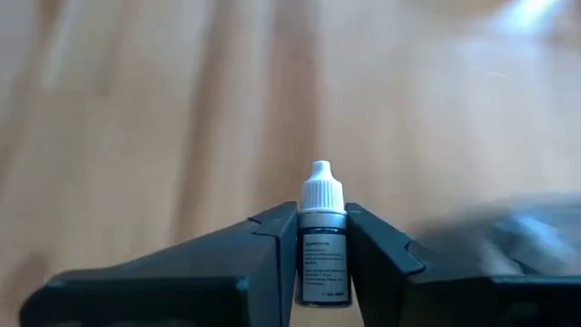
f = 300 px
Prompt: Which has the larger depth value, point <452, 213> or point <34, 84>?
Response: point <452, 213>

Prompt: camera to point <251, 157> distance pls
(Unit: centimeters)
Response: 18.5

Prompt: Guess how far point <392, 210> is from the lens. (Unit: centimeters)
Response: 19.5

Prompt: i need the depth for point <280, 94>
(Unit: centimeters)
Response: 20.0

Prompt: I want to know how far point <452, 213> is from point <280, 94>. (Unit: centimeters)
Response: 14.5

